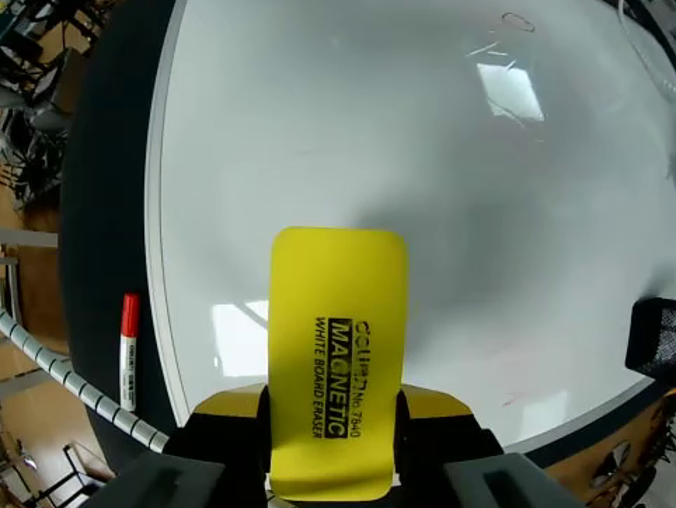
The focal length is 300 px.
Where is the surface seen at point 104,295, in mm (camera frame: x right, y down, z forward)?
(-221, 38, 214)

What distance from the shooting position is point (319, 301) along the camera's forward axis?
0.091 meters

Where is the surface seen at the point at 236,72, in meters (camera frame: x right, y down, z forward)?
(-0.086, -0.156, 0.208)

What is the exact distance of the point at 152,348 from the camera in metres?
0.209

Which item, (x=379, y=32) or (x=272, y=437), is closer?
(x=272, y=437)

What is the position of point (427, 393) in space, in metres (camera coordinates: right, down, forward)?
(0.030, 0.046, 0.088)

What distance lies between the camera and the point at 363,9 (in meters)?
0.206

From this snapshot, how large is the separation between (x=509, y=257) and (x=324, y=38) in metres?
0.233

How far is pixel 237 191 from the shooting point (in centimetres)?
20.3

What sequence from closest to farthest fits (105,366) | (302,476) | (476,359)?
1. (302,476)
2. (476,359)
3. (105,366)

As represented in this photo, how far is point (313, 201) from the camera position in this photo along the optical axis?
0.201 meters

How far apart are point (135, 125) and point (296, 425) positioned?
28.6cm

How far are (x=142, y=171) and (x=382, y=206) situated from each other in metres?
0.206

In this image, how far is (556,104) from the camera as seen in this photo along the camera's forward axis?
194 mm

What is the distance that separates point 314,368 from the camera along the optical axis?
87 millimetres

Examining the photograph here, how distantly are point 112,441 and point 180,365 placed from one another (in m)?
0.179

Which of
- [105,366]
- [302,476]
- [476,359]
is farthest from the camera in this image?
[105,366]

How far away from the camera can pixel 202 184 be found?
20.5 cm

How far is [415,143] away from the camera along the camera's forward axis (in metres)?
0.199

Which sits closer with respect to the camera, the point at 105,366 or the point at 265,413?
the point at 265,413

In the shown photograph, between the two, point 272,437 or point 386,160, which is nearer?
point 272,437

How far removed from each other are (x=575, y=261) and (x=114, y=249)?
0.405 meters

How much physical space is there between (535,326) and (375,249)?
0.599ft
